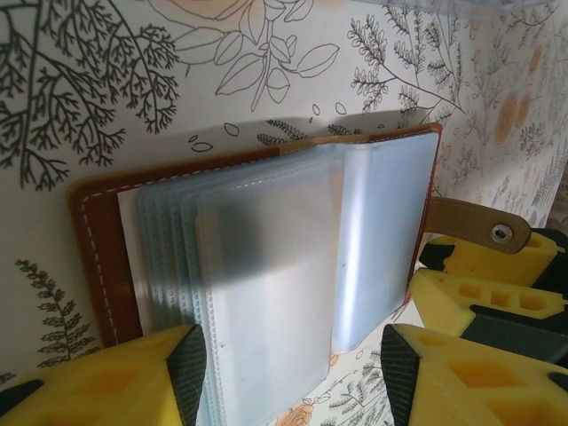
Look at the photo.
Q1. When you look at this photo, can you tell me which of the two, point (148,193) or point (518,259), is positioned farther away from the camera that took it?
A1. Point (518,259)

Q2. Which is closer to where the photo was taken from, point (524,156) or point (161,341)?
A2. Point (161,341)

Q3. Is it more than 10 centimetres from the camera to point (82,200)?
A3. Nope

